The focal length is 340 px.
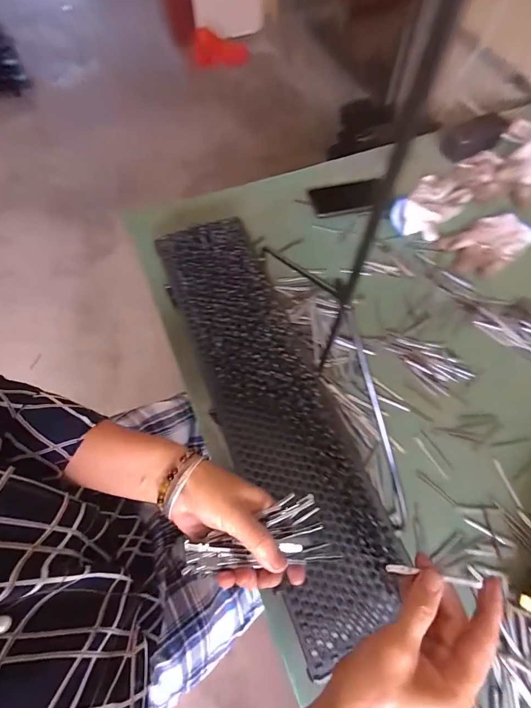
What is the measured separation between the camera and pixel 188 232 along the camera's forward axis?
1.794ft

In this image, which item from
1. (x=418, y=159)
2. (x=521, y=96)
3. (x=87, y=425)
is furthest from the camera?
(x=521, y=96)

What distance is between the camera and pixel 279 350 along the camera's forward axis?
447mm

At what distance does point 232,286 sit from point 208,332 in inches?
3.06

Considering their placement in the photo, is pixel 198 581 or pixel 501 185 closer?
pixel 198 581

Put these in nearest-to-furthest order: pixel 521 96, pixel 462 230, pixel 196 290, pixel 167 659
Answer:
pixel 167 659 < pixel 196 290 < pixel 462 230 < pixel 521 96

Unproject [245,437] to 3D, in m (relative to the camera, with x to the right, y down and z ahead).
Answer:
(-0.024, 0.107, 0.415)

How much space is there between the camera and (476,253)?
63.3 cm

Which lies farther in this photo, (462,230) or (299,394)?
(462,230)

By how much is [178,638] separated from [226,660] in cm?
65.3

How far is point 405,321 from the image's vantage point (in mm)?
569

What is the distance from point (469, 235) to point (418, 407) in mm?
383

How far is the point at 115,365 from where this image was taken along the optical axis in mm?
1334

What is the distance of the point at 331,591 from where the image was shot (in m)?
0.34

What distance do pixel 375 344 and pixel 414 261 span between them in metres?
0.21

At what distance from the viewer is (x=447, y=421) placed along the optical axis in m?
0.49

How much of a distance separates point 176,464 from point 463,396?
0.45m

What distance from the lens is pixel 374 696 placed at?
0.20 meters

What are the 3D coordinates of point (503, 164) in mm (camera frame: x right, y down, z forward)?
(509, -401, 734)

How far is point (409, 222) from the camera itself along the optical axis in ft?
2.13

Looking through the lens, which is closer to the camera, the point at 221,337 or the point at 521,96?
the point at 221,337

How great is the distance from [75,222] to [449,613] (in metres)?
1.93

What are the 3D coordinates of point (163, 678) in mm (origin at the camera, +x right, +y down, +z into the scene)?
(-117, 375, 361)
